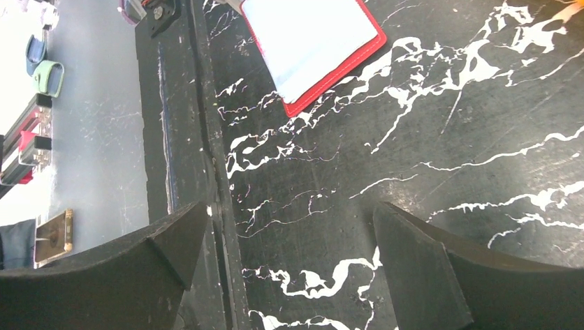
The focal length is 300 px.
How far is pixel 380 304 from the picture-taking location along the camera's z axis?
213mm

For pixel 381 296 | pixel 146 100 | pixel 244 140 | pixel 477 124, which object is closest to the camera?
pixel 477 124

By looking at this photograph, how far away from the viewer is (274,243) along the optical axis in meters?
0.274

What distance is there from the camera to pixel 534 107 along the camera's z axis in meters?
0.176

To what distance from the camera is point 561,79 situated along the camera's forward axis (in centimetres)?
17.0

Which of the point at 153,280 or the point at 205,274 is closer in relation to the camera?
the point at 153,280

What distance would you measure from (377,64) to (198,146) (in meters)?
0.225

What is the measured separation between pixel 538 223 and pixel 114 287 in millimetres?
205

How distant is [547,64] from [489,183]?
76mm

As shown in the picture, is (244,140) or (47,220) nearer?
(244,140)

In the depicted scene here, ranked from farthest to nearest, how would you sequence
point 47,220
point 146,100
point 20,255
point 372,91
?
point 20,255 → point 47,220 → point 146,100 → point 372,91

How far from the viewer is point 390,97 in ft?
0.749

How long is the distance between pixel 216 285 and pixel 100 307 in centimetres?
26.7

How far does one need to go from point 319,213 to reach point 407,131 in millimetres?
94

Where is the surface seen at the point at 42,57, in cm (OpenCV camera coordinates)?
(-60.5, -26.0, 73.2)

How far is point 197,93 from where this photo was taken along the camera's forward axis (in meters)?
0.376

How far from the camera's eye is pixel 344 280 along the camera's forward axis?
23.0 centimetres

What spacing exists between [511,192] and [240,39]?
29.2 cm

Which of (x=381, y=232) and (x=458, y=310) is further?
(x=381, y=232)

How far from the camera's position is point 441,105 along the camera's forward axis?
8.13 inches

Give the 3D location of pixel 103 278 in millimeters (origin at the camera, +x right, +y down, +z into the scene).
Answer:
(-43, 26, 69)

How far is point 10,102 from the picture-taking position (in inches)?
32.88

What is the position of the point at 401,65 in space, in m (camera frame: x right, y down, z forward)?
(0.082, -0.074, 0.226)
